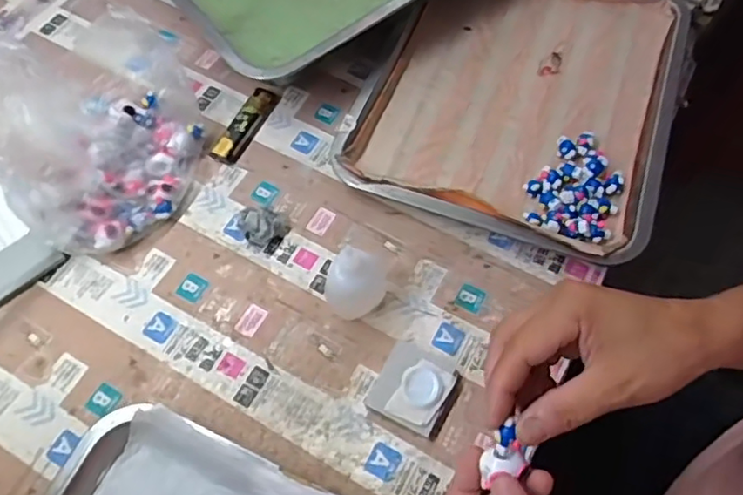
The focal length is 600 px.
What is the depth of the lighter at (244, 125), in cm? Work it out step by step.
Opposite edges: (270, 90), (219, 161)
True span ≈ 7.8 cm
Span in pixels = sqrt((270 - 219)^2 + (161 - 90)^2) = 87 px
Distance from the camera = focal length * true span / span in pixels = 600 * 7.8 / 87 = 53.8 cm
